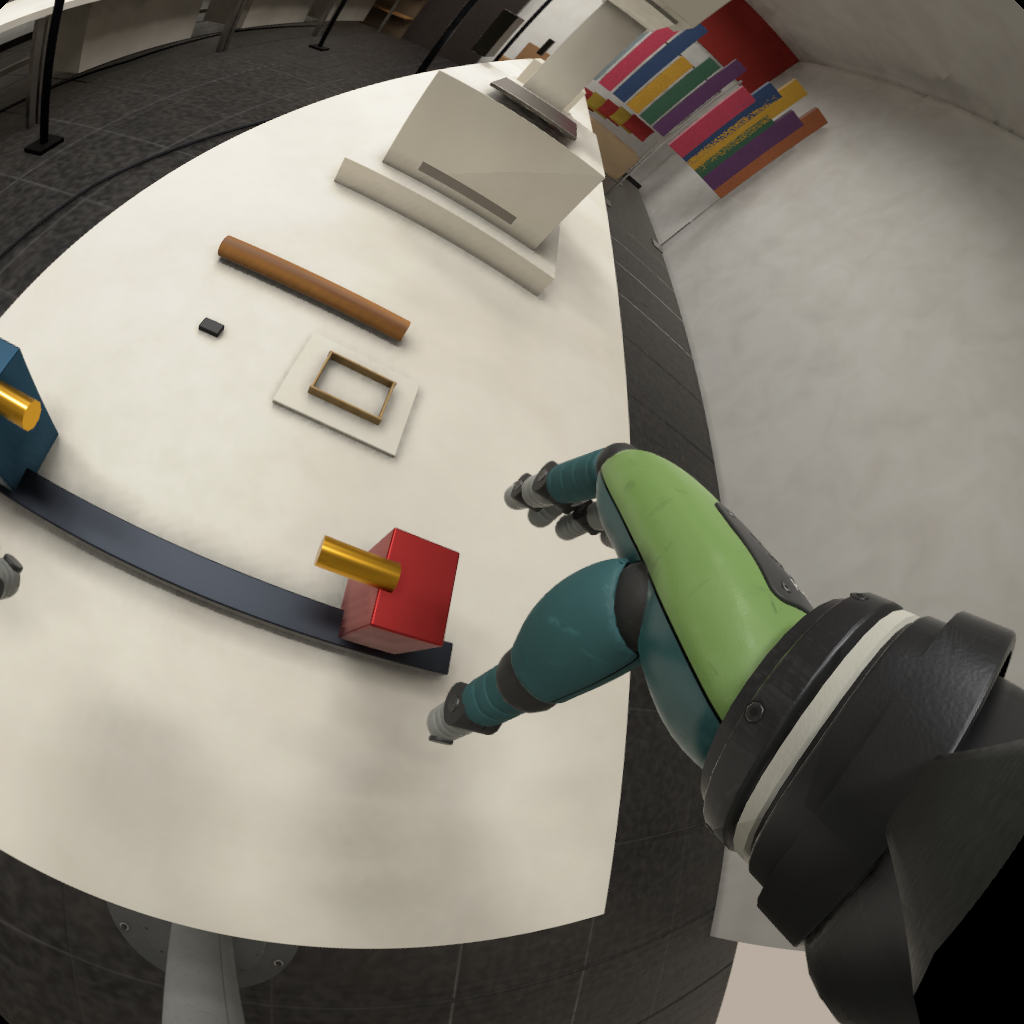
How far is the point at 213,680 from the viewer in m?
0.302

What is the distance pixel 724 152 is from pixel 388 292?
523.2 centimetres

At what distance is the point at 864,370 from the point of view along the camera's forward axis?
2.043 metres

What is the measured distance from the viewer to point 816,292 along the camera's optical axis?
2504mm

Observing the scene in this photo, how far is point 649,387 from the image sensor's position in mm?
2736

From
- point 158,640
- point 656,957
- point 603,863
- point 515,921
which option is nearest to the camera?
point 158,640

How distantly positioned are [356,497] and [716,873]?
8.700 feet

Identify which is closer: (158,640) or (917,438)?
(158,640)

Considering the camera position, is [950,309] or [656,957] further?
[950,309]

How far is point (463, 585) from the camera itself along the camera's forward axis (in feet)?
1.621

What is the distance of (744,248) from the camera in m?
3.355

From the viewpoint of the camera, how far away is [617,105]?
4812mm

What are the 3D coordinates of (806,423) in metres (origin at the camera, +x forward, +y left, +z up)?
(2.366, -1.951, 0.586)

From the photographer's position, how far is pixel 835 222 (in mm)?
2406

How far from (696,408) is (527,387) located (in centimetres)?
289.5

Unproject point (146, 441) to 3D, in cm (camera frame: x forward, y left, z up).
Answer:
(32.3, 36.9, 7.1)

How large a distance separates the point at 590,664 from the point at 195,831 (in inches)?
16.06

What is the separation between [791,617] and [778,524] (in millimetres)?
2780

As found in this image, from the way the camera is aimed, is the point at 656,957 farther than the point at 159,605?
Yes

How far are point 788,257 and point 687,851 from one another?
4437 millimetres

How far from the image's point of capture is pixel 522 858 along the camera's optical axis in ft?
1.308

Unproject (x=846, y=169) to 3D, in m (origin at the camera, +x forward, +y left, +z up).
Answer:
(2.313, -3.229, 3.306)

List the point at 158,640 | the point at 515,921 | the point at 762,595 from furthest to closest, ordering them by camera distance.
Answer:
1. the point at 515,921
2. the point at 158,640
3. the point at 762,595
